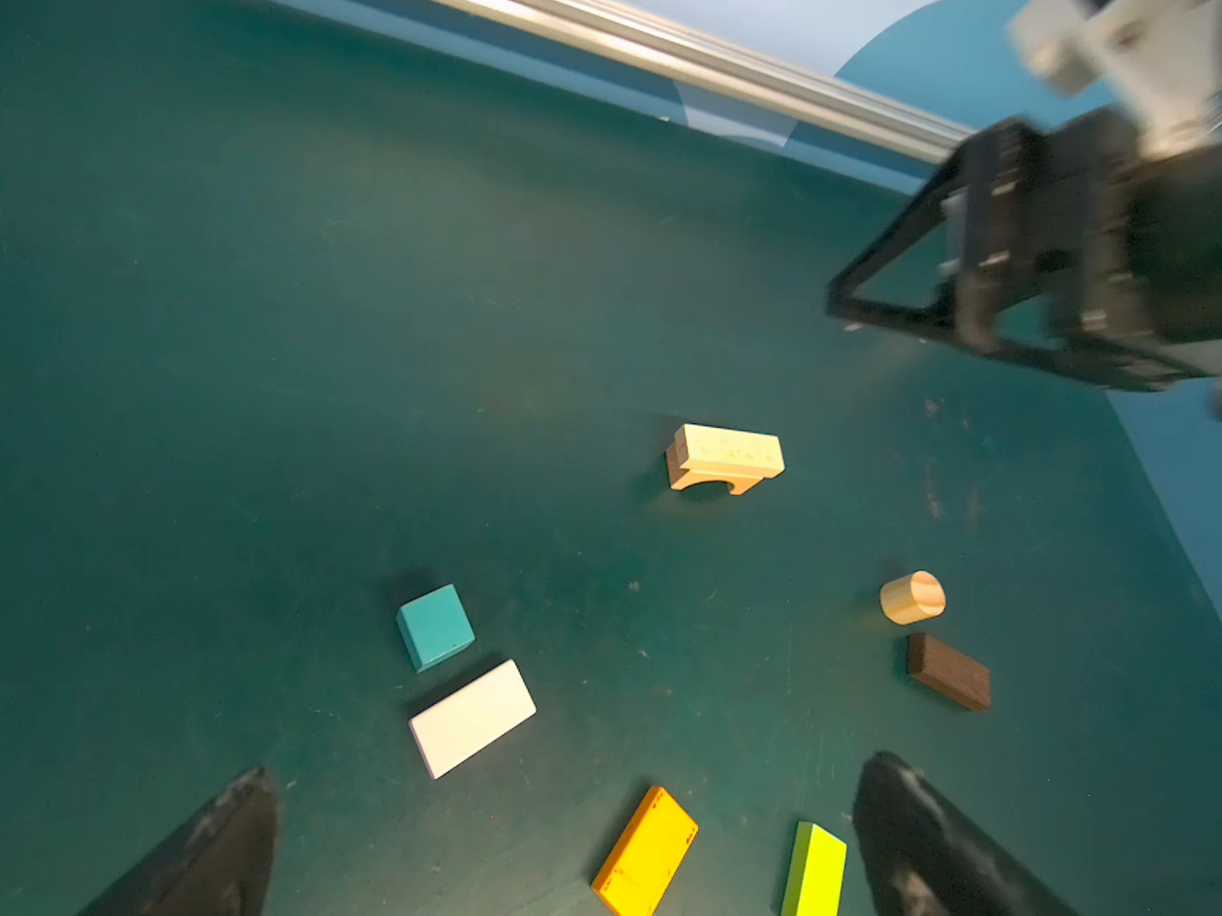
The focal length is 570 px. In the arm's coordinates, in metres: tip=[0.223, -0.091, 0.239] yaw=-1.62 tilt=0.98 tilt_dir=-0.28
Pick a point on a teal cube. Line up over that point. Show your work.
Teal cube: pixel (437, 632)
Spot straight below the gripper: (410, 780)
Error right in the image ≈ 0.004 m
Error up in the image ≈ 0.061 m
Image right, in the arm's axes = (cos(yaw), sin(yaw)) = (cos(-1.62), sin(-1.62)) = (-0.049, -0.999)
Image up, in the arm's axes = (-sin(yaw), cos(yaw)) = (0.999, -0.049)
Move = error right × image right + error up × image up = 0.004 × (-0.049, -0.999) + 0.061 × (0.999, -0.049) = (0.061, -0.007) m
New position = tip + move = (0.223, -0.091) + (0.061, -0.007) = (0.284, -0.098) m
Distance to move = √(0.061² + (-0.007)²) = 0.061 m
Already lined up (within 0.02 m)? 0.061 ≥ 0.02, so no
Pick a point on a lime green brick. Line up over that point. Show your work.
Lime green brick: pixel (819, 849)
Spot straight below the gripper: (410, 780)
Error right in the image ≈ 0.232 m
Error up in the image ≈ -0.037 m
Image right, in the arm's axes = (cos(yaw), sin(yaw)) = (cos(-1.62), sin(-1.62)) = (-0.049, -0.999)
Image up, in the arm's axes = (-sin(yaw), cos(yaw)) = (0.999, -0.049)
Move = error right × image right + error up × image up = 0.232 × (-0.049, -0.999) + (-0.037) × (0.999, -0.049) = (-0.048, -0.230) m
New position = tip + move = (0.223, -0.091) + (-0.048, -0.230) = (0.175, -0.321) m
Distance to move = √((-0.048)² + (-0.230)²) = 0.235 m
Already lined up (within 0.02 m)? 0.235 ≥ 0.02, so no
